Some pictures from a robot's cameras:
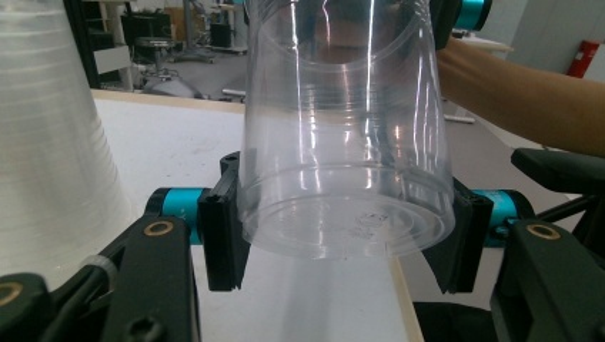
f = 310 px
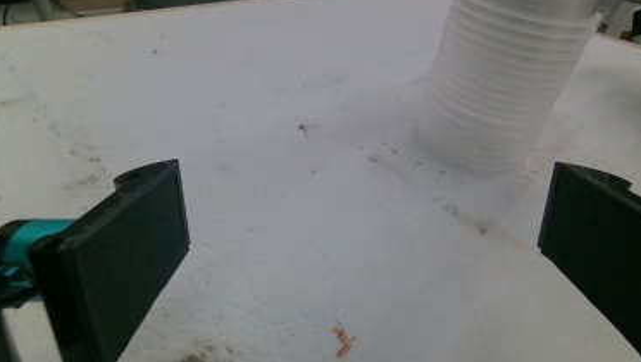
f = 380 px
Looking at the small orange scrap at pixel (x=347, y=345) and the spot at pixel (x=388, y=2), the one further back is the spot at pixel (x=388, y=2).
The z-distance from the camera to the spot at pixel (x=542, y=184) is 21.6 cm.
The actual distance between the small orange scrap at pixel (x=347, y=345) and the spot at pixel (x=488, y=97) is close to 14.0 cm.
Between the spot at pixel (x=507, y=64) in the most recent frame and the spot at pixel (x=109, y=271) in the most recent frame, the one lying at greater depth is the spot at pixel (x=507, y=64) in the most recent frame.
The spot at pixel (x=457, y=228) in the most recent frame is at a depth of 18.1 cm.
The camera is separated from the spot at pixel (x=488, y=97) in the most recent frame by 18.9 cm.
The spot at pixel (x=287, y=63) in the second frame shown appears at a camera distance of 31.2 cm.
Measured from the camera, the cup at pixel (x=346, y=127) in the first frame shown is 7.5 cm away.
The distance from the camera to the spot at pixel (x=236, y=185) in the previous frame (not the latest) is 9.0 cm.
